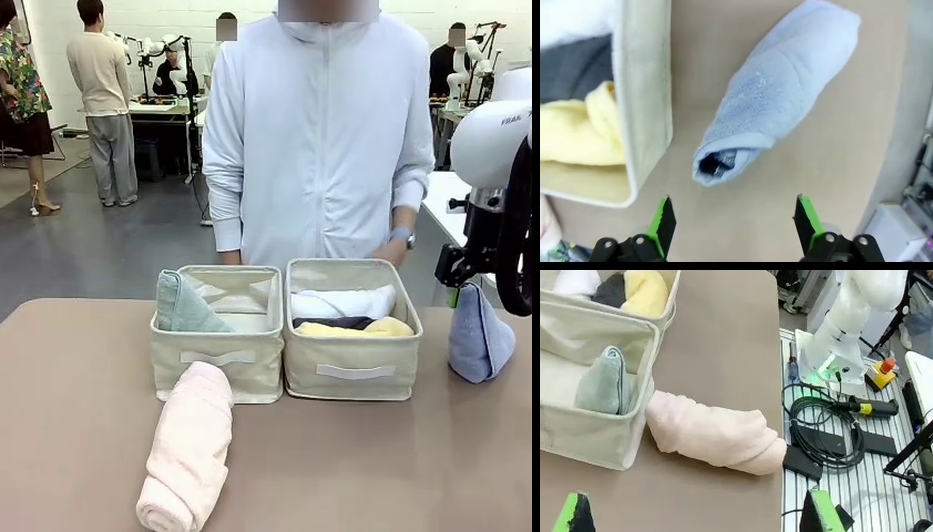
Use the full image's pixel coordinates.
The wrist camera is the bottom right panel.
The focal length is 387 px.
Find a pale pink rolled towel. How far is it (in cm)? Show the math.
Position in the image: (716, 437)
Opposite edges: (645, 418), (785, 449)
Span in pixels = √((785 − 645)² + (449 − 418)²) = 143 px
Actual span ≈ 23.5 cm
Depth = focal length × actual span ÷ span in pixels = 387 × 23.5 ÷ 143 = 63.6 cm
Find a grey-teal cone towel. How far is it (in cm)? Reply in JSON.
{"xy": [604, 382], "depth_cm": 50.1}
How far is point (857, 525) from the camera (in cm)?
81.2
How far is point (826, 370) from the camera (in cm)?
108.3
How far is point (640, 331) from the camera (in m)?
0.665
